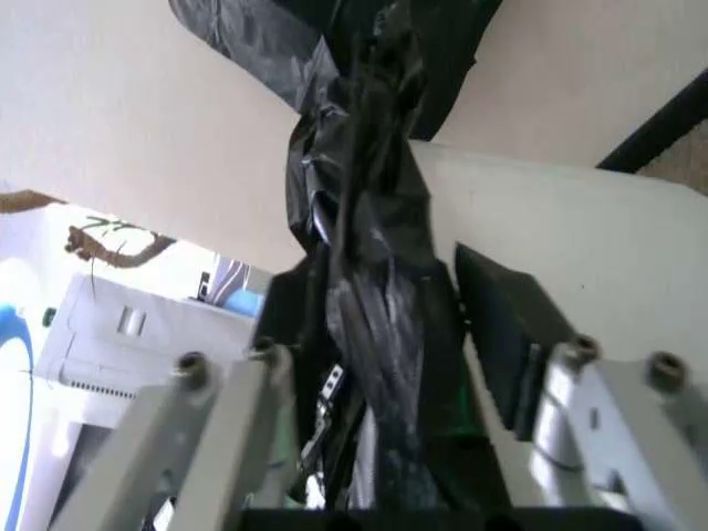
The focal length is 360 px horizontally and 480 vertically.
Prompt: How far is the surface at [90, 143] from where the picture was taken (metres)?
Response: 0.600

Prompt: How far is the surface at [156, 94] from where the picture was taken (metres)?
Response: 0.526

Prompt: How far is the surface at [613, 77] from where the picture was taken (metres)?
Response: 0.460

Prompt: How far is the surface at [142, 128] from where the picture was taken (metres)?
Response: 0.573

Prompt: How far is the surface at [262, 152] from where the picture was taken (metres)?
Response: 0.592

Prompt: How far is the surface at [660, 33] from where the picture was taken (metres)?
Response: 0.416

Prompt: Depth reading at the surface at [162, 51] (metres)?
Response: 0.479

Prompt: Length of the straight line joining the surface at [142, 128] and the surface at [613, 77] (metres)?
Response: 0.686

